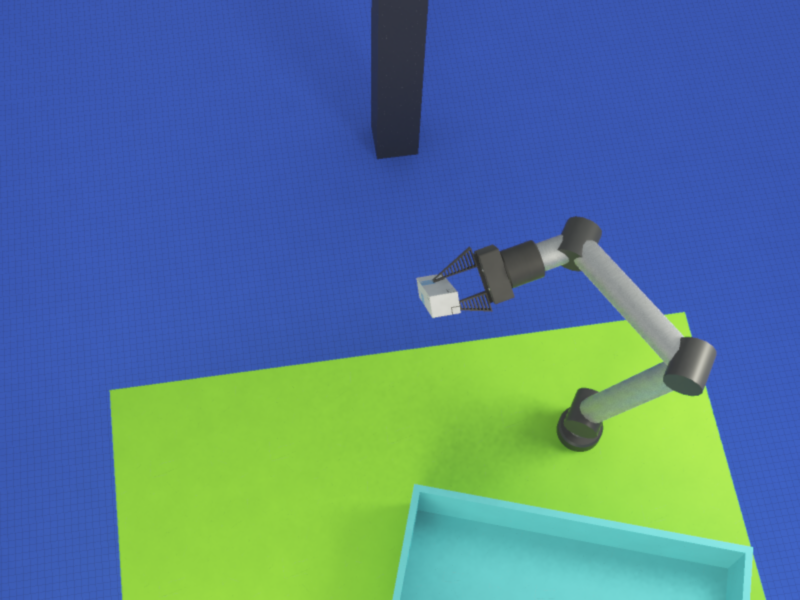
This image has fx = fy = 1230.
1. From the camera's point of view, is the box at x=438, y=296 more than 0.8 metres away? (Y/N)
Y
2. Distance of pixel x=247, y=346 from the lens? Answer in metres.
roughly 3.15 metres
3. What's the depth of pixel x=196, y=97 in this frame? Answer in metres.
roughly 3.48 metres
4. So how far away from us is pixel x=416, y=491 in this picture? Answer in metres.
roughly 2.17 metres
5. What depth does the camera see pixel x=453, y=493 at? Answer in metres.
roughly 2.17 metres
